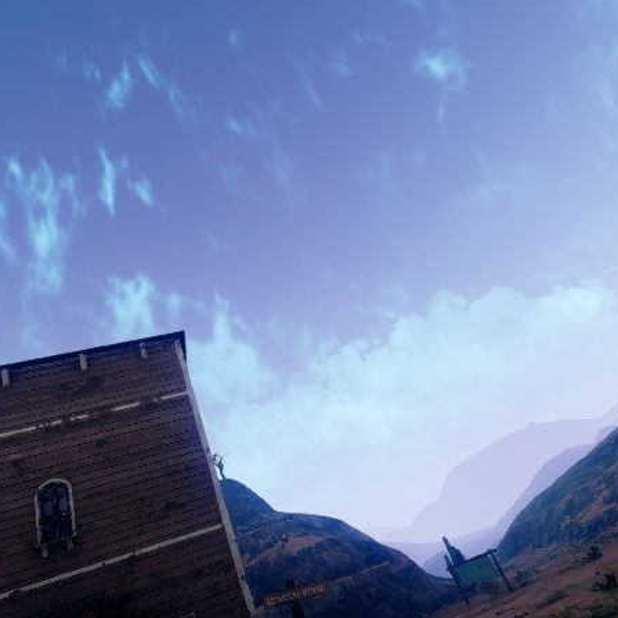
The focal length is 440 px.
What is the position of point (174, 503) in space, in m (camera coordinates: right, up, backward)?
(-3.51, -5.08, -10.62)

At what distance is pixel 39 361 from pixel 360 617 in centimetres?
2312

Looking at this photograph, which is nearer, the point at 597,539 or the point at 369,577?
the point at 369,577

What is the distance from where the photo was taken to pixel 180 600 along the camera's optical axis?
30.4ft

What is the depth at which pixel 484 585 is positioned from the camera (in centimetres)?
2857

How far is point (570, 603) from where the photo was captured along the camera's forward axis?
14410 mm

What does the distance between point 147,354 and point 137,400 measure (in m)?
1.63

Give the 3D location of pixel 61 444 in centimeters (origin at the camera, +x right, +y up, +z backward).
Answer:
(-673, -371, -1103)

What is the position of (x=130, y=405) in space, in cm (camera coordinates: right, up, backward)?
(-523, -288, -1214)

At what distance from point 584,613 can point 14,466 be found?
52.3ft

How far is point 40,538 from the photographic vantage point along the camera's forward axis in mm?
9467

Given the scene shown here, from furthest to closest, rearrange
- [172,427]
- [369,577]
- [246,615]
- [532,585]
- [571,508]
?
[571,508], [369,577], [532,585], [172,427], [246,615]

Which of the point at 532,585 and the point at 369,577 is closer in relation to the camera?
the point at 532,585

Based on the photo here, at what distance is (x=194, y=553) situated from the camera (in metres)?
9.97

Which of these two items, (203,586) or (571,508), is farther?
(571,508)

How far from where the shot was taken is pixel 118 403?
39.8 feet

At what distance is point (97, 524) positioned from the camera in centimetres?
993

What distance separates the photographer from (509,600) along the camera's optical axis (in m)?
20.6

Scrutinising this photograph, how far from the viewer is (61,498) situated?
583 inches

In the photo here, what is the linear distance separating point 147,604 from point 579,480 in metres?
60.3

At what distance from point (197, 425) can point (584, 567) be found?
21740mm

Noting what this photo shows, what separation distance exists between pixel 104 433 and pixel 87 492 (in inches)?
65.2

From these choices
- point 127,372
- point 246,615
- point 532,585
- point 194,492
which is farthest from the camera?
point 532,585
